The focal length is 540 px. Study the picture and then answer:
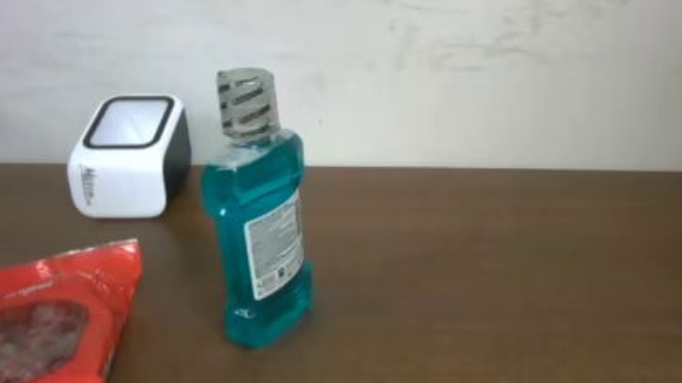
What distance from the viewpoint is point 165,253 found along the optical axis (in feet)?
1.569

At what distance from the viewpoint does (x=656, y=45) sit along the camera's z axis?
53.8 cm

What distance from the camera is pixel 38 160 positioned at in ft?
2.260

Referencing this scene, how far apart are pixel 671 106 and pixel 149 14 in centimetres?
57.1

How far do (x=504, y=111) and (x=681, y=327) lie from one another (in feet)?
1.006

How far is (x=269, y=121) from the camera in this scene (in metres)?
0.317

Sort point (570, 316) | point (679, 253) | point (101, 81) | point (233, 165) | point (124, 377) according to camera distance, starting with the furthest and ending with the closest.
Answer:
point (101, 81) > point (679, 253) > point (570, 316) > point (124, 377) > point (233, 165)

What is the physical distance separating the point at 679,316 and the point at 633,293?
0.036 metres

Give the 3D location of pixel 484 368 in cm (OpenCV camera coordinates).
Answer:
(9.2, 11.4, 33.0)

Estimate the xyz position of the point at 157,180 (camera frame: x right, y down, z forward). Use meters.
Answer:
(-0.170, -0.009, 0.521)

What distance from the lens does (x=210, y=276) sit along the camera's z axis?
1.451ft

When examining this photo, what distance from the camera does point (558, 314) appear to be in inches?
14.71

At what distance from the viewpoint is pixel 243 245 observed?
32.3 centimetres

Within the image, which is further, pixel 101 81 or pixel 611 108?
pixel 101 81

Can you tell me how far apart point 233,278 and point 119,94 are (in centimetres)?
38.4

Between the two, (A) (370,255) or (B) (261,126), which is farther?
(A) (370,255)

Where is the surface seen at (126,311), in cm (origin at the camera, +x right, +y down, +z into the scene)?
(-15.2, 8.6, 39.1)

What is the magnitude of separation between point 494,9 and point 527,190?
191 millimetres

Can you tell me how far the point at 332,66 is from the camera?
1.942 feet

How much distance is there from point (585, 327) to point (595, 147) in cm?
30.3

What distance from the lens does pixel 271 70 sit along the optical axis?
60.3 cm

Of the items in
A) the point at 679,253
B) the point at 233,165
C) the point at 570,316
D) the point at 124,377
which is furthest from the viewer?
the point at 679,253

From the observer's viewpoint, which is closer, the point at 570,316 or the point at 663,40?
the point at 570,316
